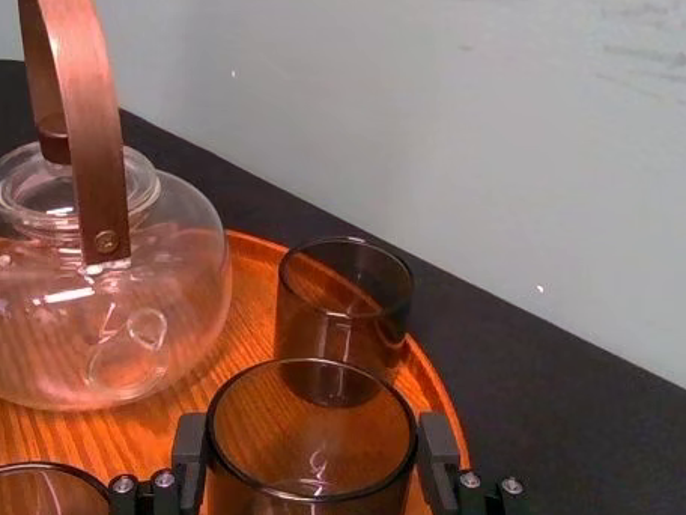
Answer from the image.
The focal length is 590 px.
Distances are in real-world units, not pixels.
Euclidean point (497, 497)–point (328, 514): 44 mm
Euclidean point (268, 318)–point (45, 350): 132 mm
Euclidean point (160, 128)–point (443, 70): 322 mm
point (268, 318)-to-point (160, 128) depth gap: 240 mm
